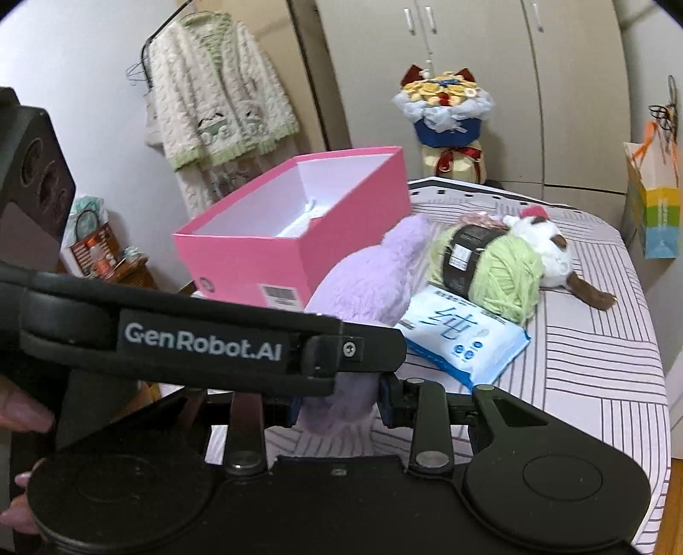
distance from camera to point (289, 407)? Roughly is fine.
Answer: 0.09 metres
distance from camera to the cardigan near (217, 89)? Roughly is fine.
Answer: 0.92 metres
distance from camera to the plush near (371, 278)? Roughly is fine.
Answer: 0.14 metres
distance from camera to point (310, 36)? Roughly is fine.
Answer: 1.00 metres
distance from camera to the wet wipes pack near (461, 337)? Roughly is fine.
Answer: 0.25 metres
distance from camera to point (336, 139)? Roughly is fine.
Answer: 1.32 metres
